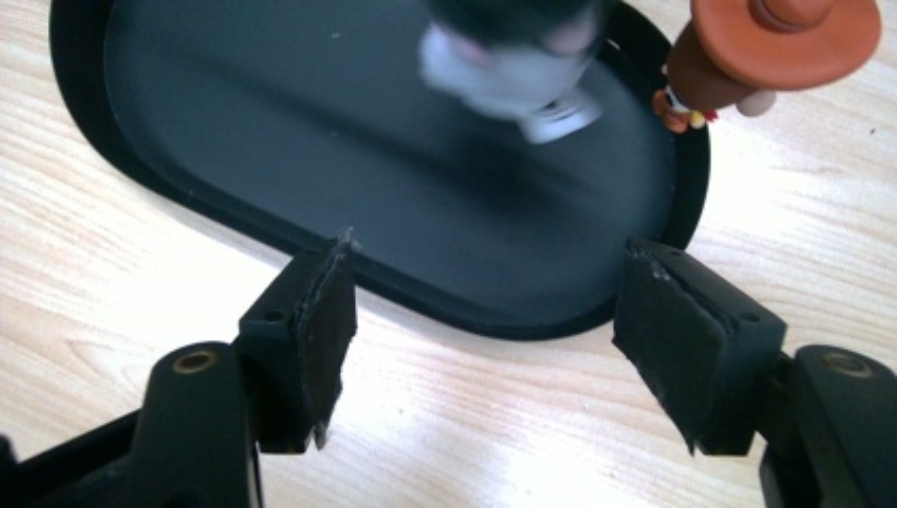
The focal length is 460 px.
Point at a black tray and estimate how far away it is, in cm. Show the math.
Pixel: (257, 104)
Edges: (110, 162), (706, 174)
Size in pixels = sqrt((706 - 110)^2 + (174 - 162)^2) = 596 px
Physical size ≈ 26.8 cm
Distance = focal length * physical size / size in pixels = 460 * 26.8 / 596 = 20.7 cm
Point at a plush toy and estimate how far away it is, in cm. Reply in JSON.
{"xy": [758, 47], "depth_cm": 11.0}
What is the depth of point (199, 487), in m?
0.048
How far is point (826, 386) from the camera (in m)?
0.061
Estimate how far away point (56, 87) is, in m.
0.234
